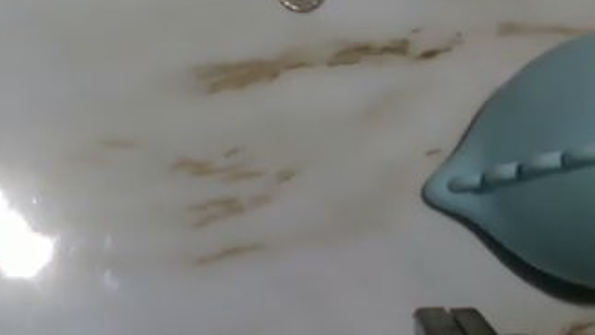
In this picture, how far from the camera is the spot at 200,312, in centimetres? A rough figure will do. 33 centimetres
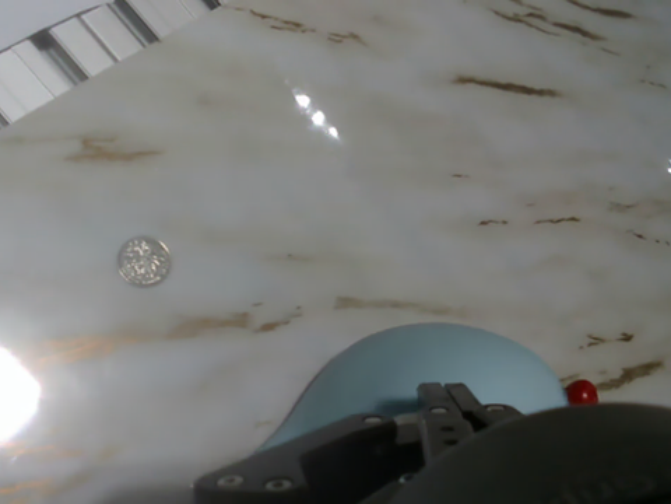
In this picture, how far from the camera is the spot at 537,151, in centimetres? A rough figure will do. 43 centimetres
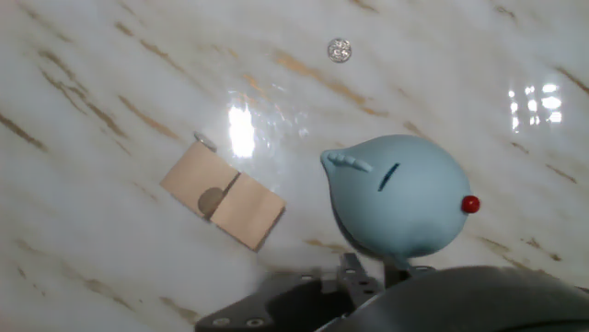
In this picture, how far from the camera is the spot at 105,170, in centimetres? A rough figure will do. 40 centimetres
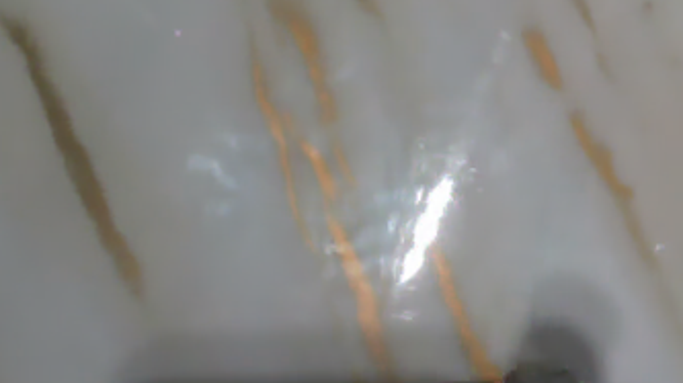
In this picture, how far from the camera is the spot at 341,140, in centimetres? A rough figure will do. 27 centimetres
